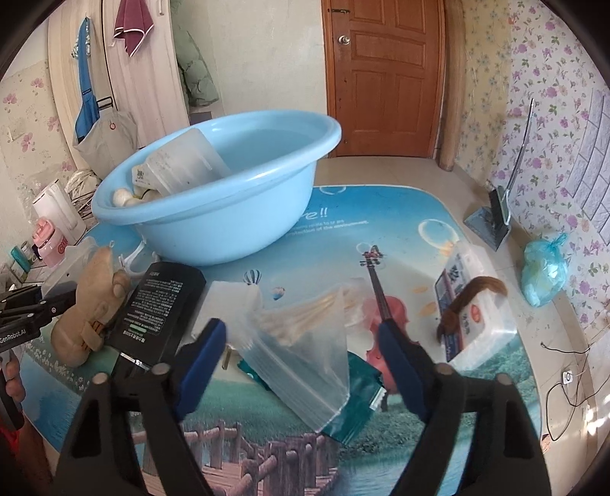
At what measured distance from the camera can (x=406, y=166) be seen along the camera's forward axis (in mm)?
1480

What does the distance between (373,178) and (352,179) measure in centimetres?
14.0

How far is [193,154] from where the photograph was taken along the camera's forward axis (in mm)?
165

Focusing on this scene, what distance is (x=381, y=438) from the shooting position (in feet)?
0.32

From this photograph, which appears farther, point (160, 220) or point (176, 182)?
point (176, 182)

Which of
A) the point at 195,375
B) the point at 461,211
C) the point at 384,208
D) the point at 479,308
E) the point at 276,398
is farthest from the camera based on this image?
the point at 461,211

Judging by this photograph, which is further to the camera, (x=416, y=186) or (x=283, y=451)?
(x=416, y=186)

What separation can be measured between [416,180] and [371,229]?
54.63 inches

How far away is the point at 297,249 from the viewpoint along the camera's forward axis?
21.1cm

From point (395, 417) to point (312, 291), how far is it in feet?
0.36

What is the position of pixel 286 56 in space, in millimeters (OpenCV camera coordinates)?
(-98, -1230, 1036)

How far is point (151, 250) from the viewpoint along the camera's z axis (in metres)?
0.23

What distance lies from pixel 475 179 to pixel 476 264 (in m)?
1.63

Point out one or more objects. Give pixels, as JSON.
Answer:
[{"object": "crumpled clear zip bag", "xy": [301, 355]}]

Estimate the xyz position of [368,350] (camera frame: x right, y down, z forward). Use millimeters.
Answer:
(43, 61, 140)

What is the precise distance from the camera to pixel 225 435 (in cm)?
10.3

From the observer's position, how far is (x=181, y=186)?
156mm

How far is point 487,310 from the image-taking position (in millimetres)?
91
